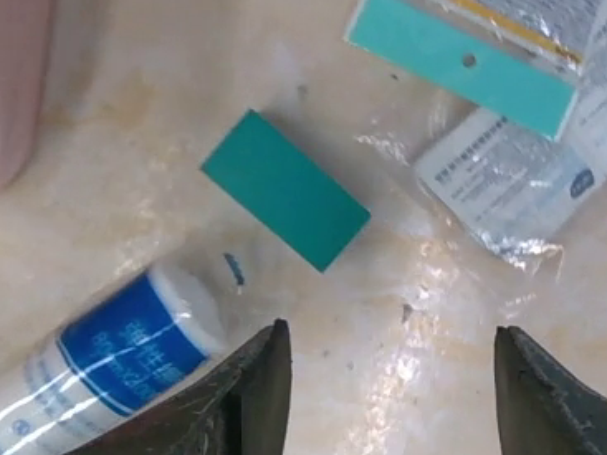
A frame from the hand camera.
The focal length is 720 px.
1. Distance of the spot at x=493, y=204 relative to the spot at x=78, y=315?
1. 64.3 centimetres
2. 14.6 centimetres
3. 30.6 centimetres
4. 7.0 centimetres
2. 14.6 centimetres
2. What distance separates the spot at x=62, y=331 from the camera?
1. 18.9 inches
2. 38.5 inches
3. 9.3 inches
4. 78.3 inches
3. 9.3 inches
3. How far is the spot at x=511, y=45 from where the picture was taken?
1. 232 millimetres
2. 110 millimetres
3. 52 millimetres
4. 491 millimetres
1. 232 millimetres
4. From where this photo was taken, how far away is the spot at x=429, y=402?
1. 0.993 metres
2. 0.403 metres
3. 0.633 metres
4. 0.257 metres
4. 0.257 metres
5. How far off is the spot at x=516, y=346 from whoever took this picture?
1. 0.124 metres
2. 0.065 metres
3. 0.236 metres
1. 0.124 metres
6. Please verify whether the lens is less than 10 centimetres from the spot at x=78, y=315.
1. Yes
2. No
2. No
